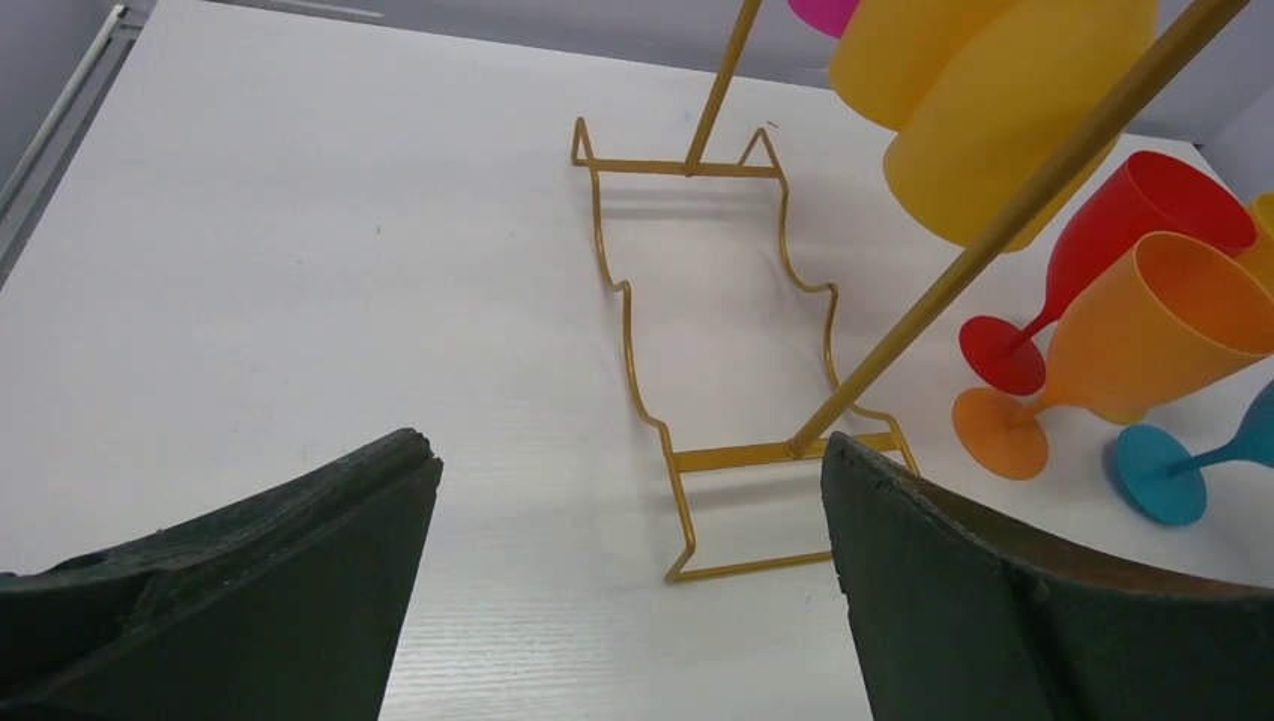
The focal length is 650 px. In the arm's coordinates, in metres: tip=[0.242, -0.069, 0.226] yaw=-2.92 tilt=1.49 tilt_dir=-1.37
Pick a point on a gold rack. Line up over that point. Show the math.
Gold rack: pixel (1117, 104)
Going straight down, the gripper lands at: (545, 642)
Error right in the image ≈ 0.136 m
Error up in the image ≈ 0.104 m
Image right, in the arm's axes = (cos(yaw), sin(yaw)) = (cos(-2.92), sin(-2.92)) = (-0.976, -0.220)
Image up, in the arm's axes = (-sin(yaw), cos(yaw)) = (0.220, -0.976)
Move = error right × image right + error up × image up = 0.136 × (-0.976, -0.220) + 0.104 × (0.220, -0.976) = (-0.110, -0.131) m
Target = tip + move = (0.242, -0.069) + (-0.110, -0.131) = (0.132, -0.200) m
Length of the move = √((-0.110)² + (-0.131)²) = 0.171 m
Lined up already (within 0.02 m)? 0.171 ≥ 0.02, so no
